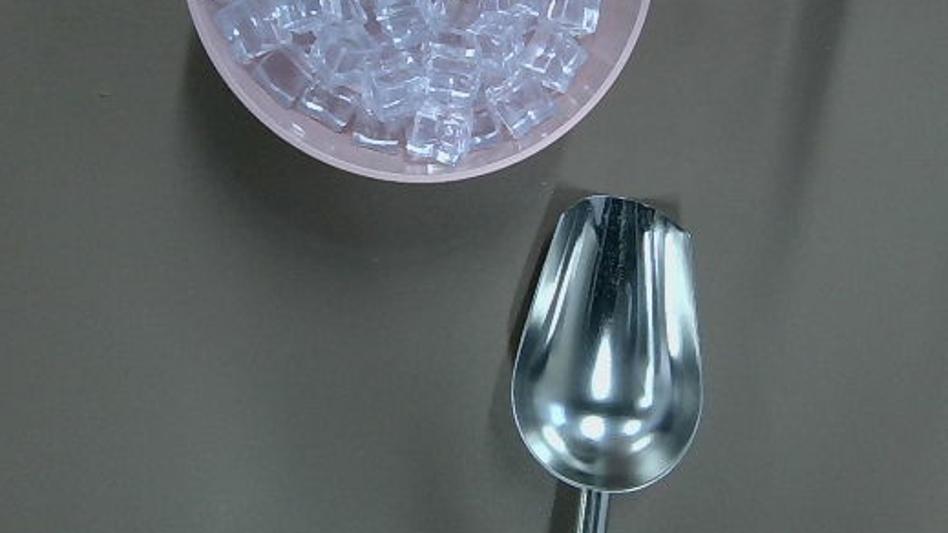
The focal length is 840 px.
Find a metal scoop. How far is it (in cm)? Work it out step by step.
Position in the image: (609, 389)
Edges: (514, 407), (700, 407)
Size in the image = 700 − 514 = 186 px
Actual size ≈ 9.5 cm
Distance = focal length × actual size / size in the image = 840 × 9.5 / 186 = 42.9 cm
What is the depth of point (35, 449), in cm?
44.7
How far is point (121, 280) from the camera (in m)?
0.446
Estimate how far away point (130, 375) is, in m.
0.449
